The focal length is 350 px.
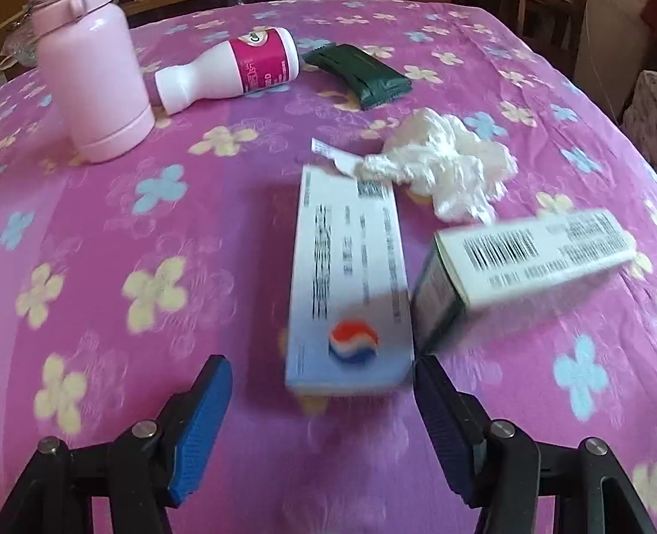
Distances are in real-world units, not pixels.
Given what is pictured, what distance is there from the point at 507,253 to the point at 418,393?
57 millimetres

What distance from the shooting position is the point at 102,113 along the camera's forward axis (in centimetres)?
17.9

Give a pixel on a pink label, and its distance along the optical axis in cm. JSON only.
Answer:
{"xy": [264, 62], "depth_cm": 22.1}

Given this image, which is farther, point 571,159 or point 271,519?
point 571,159

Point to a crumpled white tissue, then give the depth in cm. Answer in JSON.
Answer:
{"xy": [451, 162], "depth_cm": 16.6}

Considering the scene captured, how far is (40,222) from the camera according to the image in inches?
6.95

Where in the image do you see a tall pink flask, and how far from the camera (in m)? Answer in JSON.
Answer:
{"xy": [88, 60], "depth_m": 0.146}

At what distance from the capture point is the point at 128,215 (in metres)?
0.18

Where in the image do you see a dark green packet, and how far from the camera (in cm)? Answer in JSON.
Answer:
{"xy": [361, 75], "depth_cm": 24.3}

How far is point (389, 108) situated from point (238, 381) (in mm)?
219

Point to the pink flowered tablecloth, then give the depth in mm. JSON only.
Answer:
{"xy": [40, 235], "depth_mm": 171}

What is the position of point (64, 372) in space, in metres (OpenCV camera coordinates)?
(-0.127, 0.050, 0.124)

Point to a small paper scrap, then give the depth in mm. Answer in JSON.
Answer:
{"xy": [335, 156], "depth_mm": 169}

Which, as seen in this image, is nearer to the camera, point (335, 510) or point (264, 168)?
point (335, 510)

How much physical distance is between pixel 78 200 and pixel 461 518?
0.28 m

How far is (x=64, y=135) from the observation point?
0.780 ft

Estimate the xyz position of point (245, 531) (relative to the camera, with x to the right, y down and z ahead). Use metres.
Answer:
(-0.030, 0.097, 0.096)

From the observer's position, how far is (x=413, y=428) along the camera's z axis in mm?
121

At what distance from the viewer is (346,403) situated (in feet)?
0.41

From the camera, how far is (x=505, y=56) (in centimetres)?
35.2

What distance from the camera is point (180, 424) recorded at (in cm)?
7.7

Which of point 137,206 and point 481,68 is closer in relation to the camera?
point 137,206

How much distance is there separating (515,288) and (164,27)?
1.941 ft
